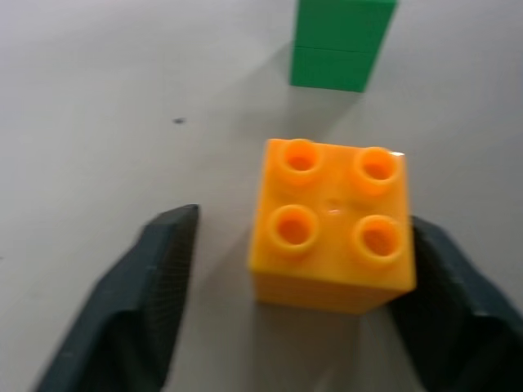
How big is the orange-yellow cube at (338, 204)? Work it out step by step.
Actual span: about 4.4 cm
Endpoints: (328, 310), (344, 146)
Apparent span = sqrt((344 - 328)^2 + (310 - 146)^2) = 165 px
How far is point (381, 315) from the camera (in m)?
0.089
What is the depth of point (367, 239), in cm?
7.4
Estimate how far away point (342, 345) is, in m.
0.086
